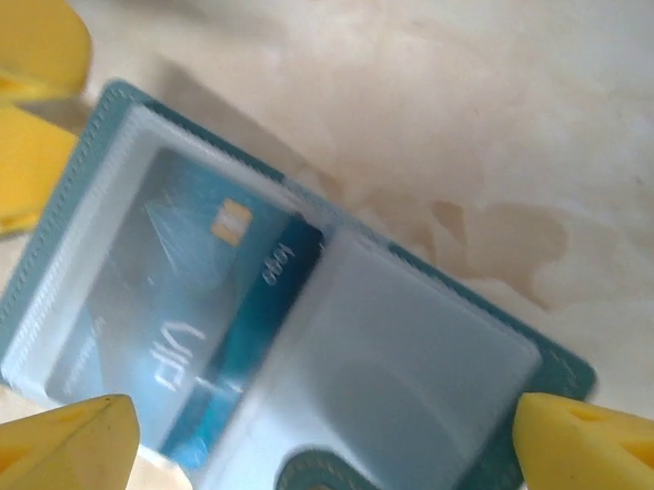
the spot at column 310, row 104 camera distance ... 14 cm
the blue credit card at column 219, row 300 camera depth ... 13 cm
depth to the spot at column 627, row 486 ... 6 cm
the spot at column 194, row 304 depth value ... 13 cm
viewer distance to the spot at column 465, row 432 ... 11 cm
